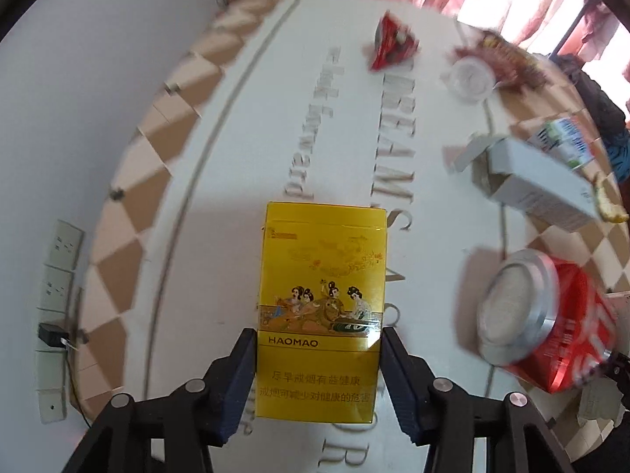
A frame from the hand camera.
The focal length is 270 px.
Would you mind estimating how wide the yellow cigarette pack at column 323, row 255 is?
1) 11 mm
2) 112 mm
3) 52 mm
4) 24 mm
3) 52 mm

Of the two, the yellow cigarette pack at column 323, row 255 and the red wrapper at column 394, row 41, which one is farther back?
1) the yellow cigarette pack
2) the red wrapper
2) the red wrapper

